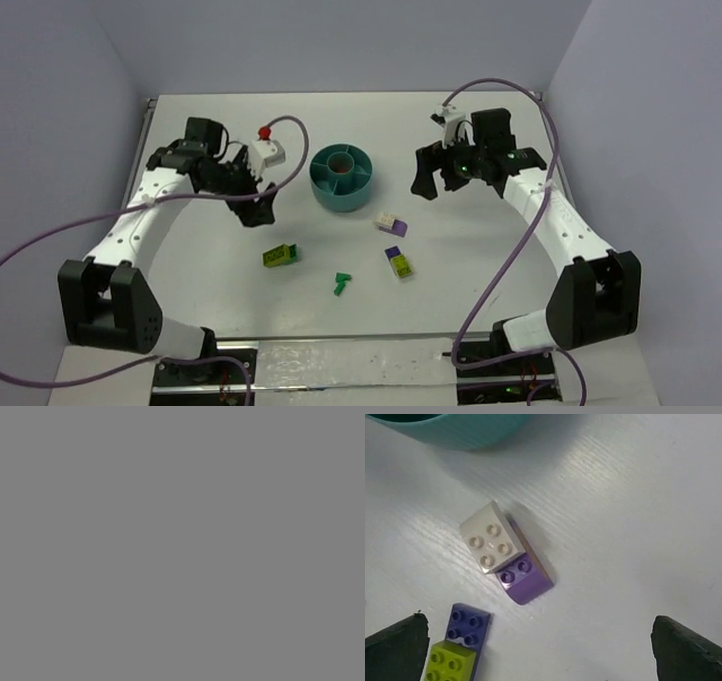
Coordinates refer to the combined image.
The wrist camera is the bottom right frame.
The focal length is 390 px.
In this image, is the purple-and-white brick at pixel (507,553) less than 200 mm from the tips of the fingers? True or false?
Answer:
true
